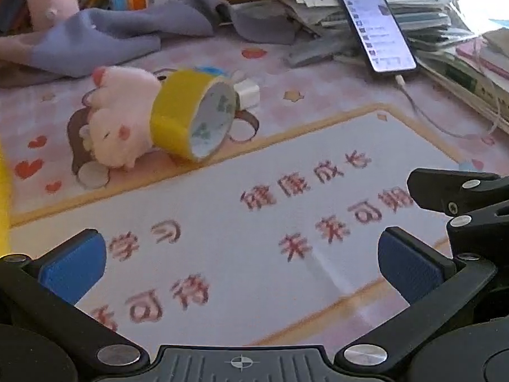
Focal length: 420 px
The pink plush pig at (116, 124) — depth? Answer in a sentence.
That's 37.7 cm.
Please, the length of the pink plush pig at (116, 124)? Tell me briefly.
Best guess, 10.3 cm.
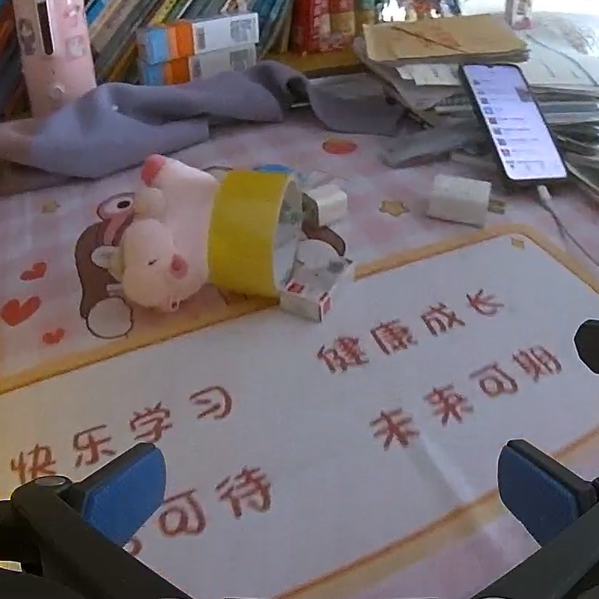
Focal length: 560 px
The yellow tape roll at (250, 235) — depth? Answer in a sentence.
That's 33.7 cm.
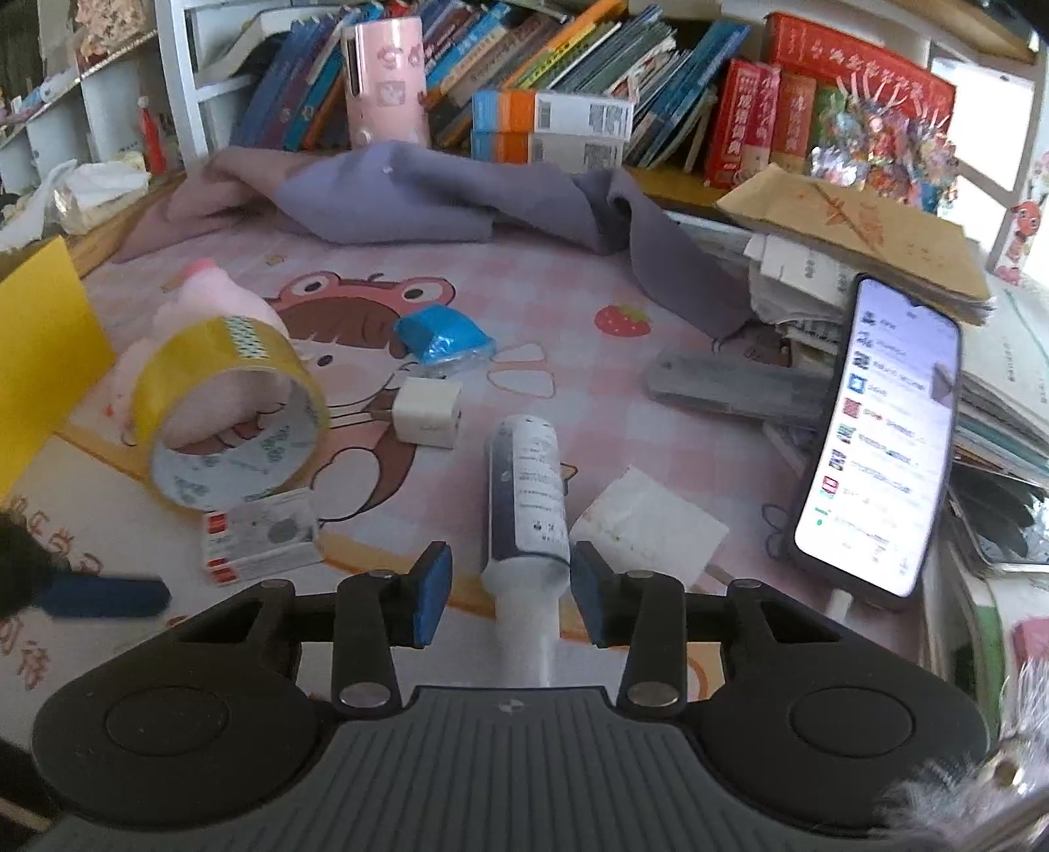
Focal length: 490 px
The lit phone at (879, 433) — depth? Answer in a sentence.
That's 17.8 cm.
